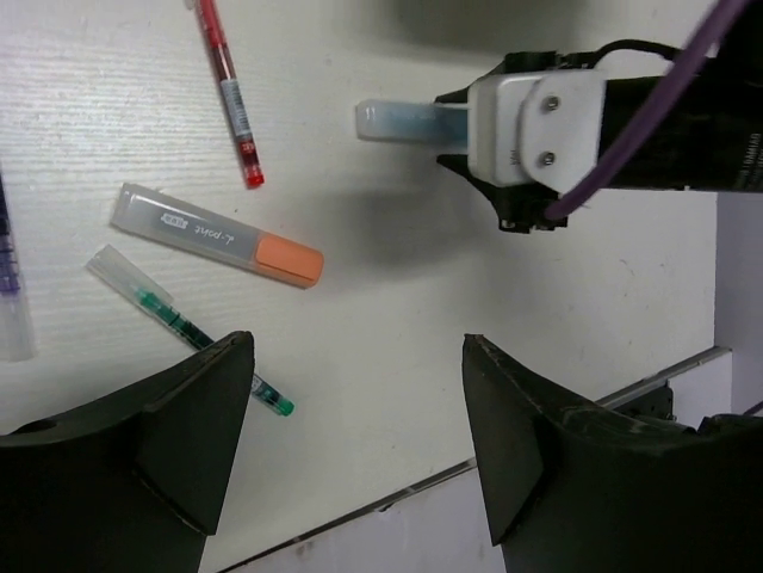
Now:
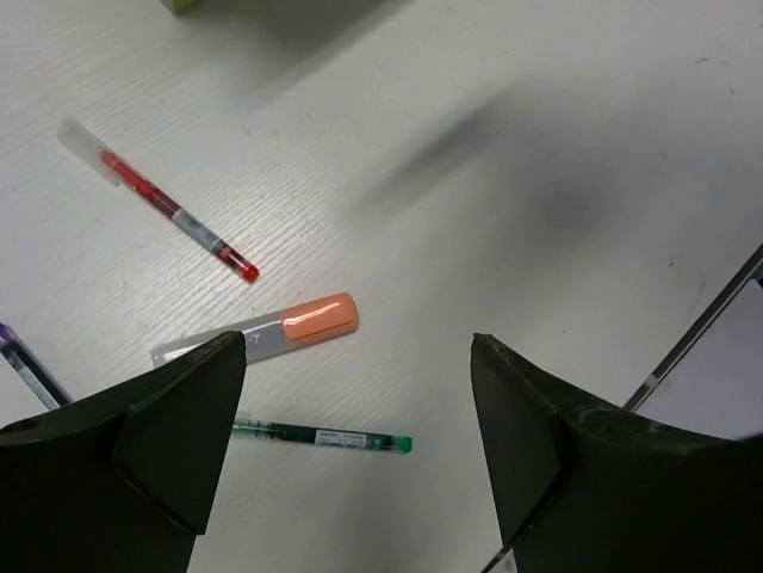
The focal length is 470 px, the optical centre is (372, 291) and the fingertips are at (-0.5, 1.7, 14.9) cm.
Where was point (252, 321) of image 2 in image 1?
[230, 222]
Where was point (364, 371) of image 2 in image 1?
[290, 326]
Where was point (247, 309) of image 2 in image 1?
[230, 207]
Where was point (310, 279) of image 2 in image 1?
[297, 221]
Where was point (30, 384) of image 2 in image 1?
out of view
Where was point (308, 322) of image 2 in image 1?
[278, 257]
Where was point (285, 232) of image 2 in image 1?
[304, 168]
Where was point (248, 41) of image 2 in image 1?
out of view
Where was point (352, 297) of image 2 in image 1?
[323, 261]
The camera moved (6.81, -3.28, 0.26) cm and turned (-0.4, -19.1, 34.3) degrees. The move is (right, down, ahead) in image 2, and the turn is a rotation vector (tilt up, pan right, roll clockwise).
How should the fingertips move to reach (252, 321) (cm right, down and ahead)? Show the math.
Match in image 1: (230, 222)
Lens distortion: small
Without the rotation = (230, 222) rotated by (0.4, 19.1, -34.3) degrees = (368, 265)
Shift in x = 368 - 252 = 116 px
Pixels from centre = 368 - 372 = -4 px
Depth = (focal length · move right - pixels from centre · move ahead) / shift = (470 · 6.81 - (-4) · 0.26) / 116 = (3200.7 - (-1.04)) / 116 = 3201.74 / 116 = 27.6 cm
Right of the camera = (x - centre x) · depth / focal length = (252 - 372) · 27.6 / 470 = -7.0 cm
Down from the camera = (y - centre y) · depth / focal length = (321 - 291) · 27.6 / 470 = 1.8 cm
From the fingertips = (right, down, depth) - fingertips = (-7.0, 1.8, 27.6) - (-0.5, 1.7, 14.9) = (-6.5, 0.1, 12.7) cm
Would closing now pinch that exact spot? no
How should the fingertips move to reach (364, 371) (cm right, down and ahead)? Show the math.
Match in image 1: (290, 326)
Lens distortion: small
Without the rotation = (290, 326) rotated by (0.4, 19.1, -34.3) degrees = (472, 317)
Shift in x = 472 - 364 = 108 px
Pixels from centre = 472 - 372 = 100 px
Depth = (focal length · move right - pixels from centre · move ahead) / shift = (470 · 6.81 - 100 · 0.26) / 108 = (3200.7 - 26) / 108 = 3174.7 / 108 = 29.4 cm
Right of the camera = (x - centre x) · depth / focal length = (364 - 372) · 29.4 / 470 = -0.5 cm
Down from the camera = (y - centre y) · depth / focal length = (371 - 291) · 29.4 / 470 = 5.0 cm
From the fingertips = (right, down, depth) - fingertips = (-0.5, 5.0, 29.4) - (-0.5, 1.7, 14.9) = (0.0, 3.3, 14.5) cm
Would closing now pinch that exact spot? no
